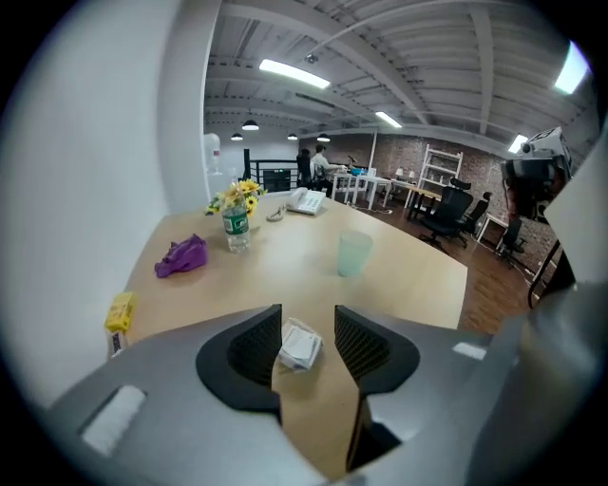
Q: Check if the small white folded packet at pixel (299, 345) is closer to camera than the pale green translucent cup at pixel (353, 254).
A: yes
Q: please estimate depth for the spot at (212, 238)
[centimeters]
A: about 43.4 cm
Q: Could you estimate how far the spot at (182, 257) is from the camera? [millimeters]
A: about 290 mm
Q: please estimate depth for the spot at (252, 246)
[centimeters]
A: about 41.7 cm
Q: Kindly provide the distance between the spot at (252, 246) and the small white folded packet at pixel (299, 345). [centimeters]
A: about 31.5 cm
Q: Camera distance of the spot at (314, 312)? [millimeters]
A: about 248 mm
